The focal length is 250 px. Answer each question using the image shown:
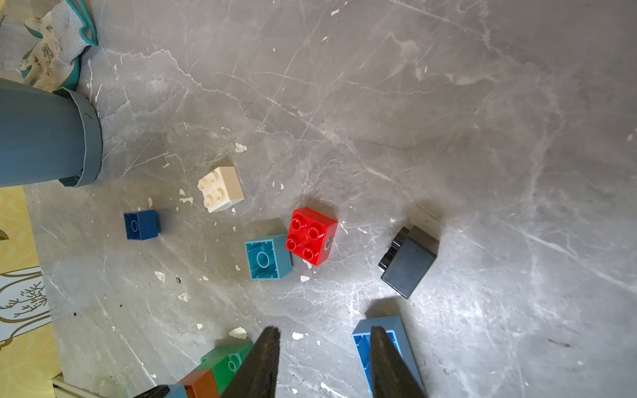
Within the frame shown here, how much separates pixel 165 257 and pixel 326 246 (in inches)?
9.19

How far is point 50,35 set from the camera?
1.161ft

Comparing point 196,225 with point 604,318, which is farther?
point 196,225

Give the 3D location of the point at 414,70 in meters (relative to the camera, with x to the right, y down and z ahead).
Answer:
(0.065, -0.081, 0.169)

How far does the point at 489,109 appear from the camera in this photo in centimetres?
15.2

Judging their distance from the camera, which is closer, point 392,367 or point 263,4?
point 392,367

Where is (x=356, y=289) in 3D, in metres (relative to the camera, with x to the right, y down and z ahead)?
(0.030, 0.068, 0.201)

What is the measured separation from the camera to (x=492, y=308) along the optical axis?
0.159 meters

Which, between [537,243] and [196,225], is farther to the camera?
[196,225]

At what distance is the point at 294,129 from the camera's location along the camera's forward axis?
21.4cm

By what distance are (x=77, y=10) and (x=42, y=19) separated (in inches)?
3.73

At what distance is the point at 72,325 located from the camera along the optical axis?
1.548 feet

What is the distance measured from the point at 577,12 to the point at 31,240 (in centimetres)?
88.3

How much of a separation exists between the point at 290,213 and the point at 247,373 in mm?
157

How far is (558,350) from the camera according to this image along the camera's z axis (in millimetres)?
147

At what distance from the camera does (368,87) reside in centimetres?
18.3

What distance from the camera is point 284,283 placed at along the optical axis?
0.767ft

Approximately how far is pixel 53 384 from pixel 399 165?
0.831 m

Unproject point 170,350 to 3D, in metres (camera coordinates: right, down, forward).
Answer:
(-0.195, 0.185, 0.329)

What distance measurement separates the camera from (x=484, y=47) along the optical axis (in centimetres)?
15.0

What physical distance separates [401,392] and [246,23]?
10.61 inches

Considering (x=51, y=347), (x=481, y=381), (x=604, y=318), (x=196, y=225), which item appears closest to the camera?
(x=604, y=318)

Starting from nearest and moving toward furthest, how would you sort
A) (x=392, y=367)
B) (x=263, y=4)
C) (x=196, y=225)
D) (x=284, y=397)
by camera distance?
1. (x=392, y=367)
2. (x=263, y=4)
3. (x=284, y=397)
4. (x=196, y=225)
